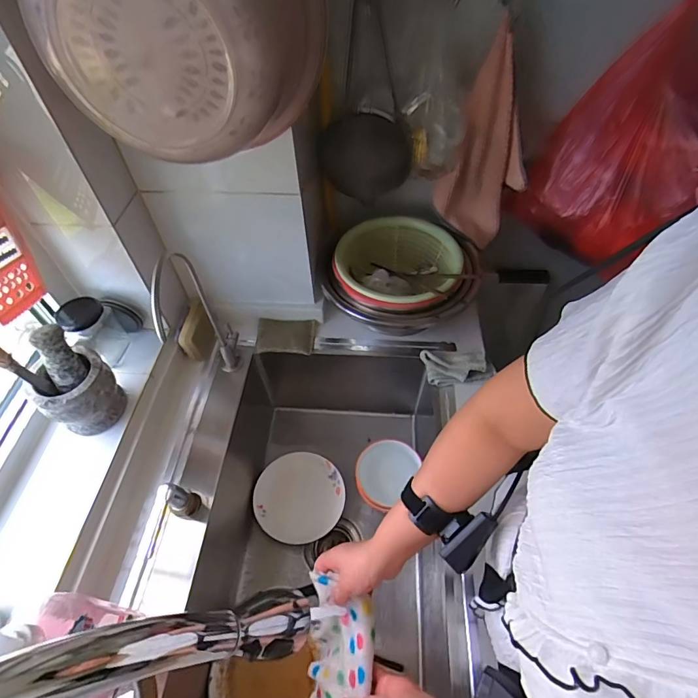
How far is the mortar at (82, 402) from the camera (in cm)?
62.9
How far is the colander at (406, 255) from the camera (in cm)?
81.9
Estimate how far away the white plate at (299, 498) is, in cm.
82.2
